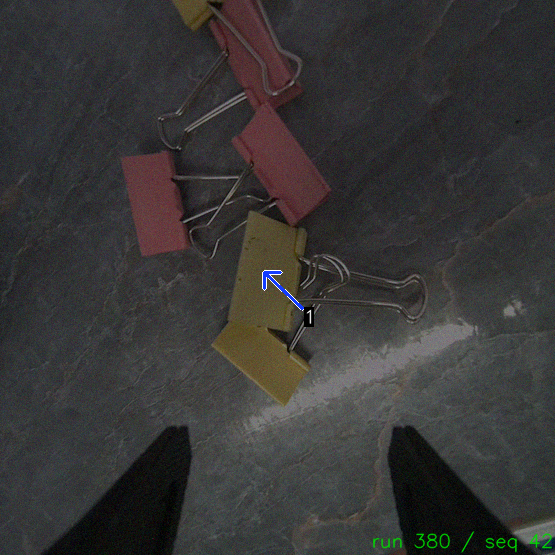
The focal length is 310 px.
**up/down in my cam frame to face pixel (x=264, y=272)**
up

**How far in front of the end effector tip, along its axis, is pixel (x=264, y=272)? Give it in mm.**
74

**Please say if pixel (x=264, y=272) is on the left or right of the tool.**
left

